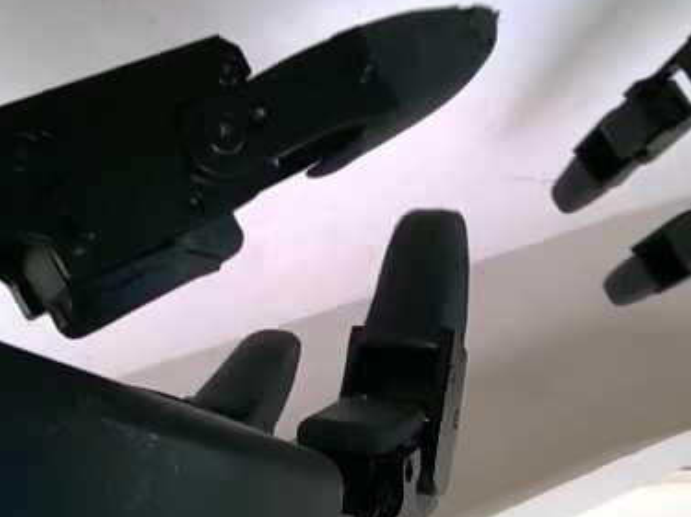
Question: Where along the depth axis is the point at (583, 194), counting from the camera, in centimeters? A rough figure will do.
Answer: about 34 cm

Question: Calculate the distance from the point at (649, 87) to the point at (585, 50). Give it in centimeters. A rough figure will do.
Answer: about 11 cm

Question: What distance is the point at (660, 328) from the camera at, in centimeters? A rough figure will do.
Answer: about 96 cm

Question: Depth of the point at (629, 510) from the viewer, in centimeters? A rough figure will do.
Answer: about 99 cm

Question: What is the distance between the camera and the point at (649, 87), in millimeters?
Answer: about 295 mm

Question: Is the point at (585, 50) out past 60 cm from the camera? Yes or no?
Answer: no

